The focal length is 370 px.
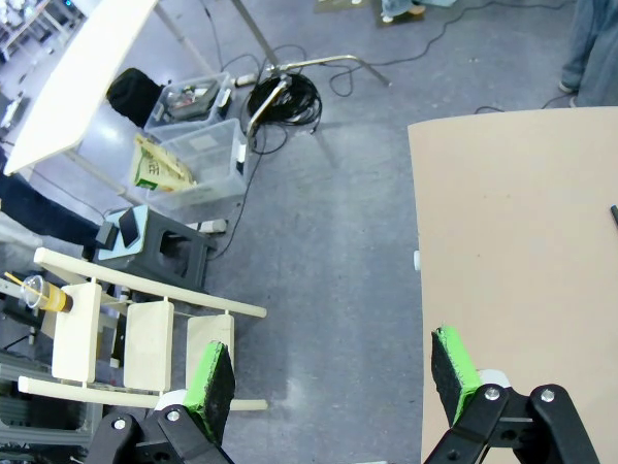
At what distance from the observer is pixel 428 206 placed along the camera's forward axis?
1.606 ft

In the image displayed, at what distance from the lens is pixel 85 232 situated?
179.2 centimetres

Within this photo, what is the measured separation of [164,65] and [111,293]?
74.06 inches

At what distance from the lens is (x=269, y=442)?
4.176 feet

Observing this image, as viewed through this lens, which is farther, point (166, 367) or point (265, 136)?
point (265, 136)

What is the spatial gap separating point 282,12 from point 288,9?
0.050 m

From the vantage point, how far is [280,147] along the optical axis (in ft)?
6.044

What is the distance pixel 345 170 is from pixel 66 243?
2025mm

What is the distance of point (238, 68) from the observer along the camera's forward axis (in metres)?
2.292

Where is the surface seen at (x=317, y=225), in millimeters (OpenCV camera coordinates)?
(35, -28, 1579)

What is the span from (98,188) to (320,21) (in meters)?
1.893

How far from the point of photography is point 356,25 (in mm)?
2034

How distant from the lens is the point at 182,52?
2678 mm

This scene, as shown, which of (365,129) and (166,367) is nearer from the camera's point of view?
(166,367)

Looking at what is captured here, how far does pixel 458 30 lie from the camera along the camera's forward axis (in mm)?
1735

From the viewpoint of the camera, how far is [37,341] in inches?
82.42

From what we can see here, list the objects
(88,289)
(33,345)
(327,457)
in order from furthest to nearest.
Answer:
(33,345), (327,457), (88,289)

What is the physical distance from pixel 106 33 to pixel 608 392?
1.910 metres

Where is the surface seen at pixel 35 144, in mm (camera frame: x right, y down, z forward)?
(-1036, -337, 1125)

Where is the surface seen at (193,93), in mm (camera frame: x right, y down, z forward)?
(-693, -834, 2071)

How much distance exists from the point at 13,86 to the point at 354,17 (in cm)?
612.1

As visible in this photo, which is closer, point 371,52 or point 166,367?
point 166,367

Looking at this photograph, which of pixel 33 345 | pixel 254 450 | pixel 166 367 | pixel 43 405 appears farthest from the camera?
pixel 33 345
